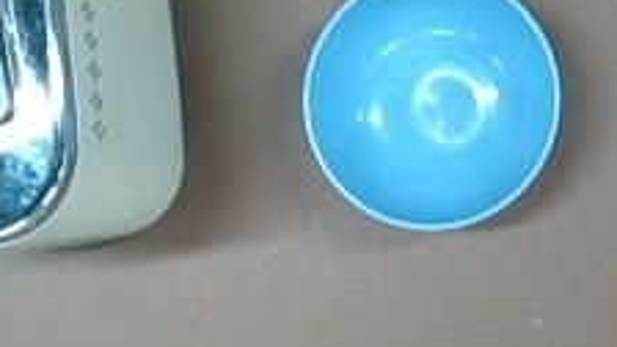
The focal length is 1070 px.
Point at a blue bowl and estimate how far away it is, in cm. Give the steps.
Location: (428, 78)
Edge pixels: (304, 100), (560, 100)
Size in pixels = 560 - 304 = 256 px
Physical size ≈ 13.8 cm
Depth = focal length · physical size / size in pixels = 1070 · 13.8 / 256 = 57.7 cm
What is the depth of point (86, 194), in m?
0.489
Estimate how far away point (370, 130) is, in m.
0.594
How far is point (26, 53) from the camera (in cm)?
45.5
